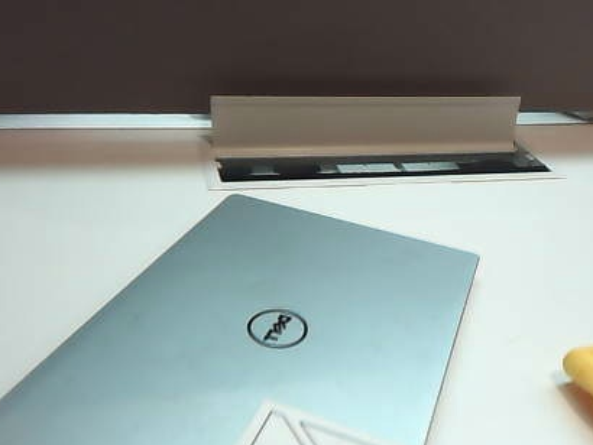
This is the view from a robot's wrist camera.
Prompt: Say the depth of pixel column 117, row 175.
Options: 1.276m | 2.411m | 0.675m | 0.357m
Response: 0.675m

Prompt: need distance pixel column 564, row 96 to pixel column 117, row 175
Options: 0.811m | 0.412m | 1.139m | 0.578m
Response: 0.578m

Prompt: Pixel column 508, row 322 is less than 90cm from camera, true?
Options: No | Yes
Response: Yes

